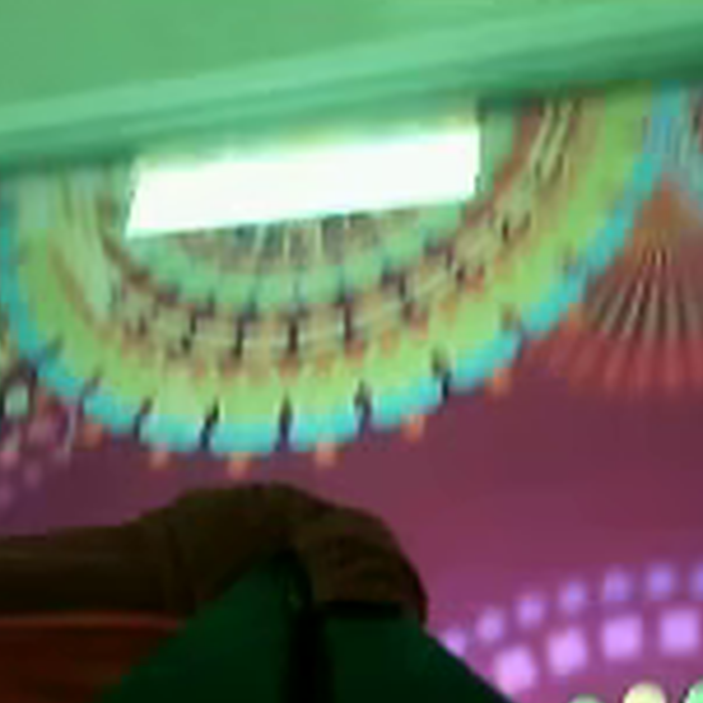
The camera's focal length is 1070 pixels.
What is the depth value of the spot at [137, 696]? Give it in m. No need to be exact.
It's about 0.11 m away.
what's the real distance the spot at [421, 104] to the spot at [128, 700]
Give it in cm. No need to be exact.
Just about 67 cm.
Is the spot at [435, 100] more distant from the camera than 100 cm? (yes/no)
no
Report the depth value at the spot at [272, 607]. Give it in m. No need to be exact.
The camera is 0.14 m from the spot at [272, 607].
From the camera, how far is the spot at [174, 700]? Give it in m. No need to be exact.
It's 0.11 m away.
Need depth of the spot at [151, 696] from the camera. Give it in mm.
The spot at [151, 696] sits about 108 mm away.
